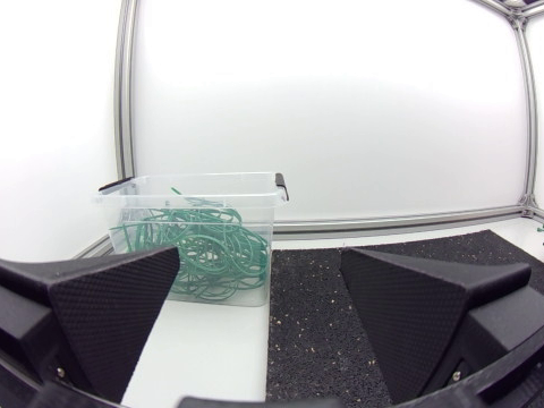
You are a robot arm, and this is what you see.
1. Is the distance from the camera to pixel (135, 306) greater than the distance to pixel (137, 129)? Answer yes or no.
No.
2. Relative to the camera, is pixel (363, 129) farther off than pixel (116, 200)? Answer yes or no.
Yes.
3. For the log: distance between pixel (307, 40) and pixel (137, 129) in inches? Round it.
In the real scene, pixel (307, 40) and pixel (137, 129) are separated by 19 inches, point to point.
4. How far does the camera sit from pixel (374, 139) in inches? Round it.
The camera is separated from pixel (374, 139) by 23 inches.
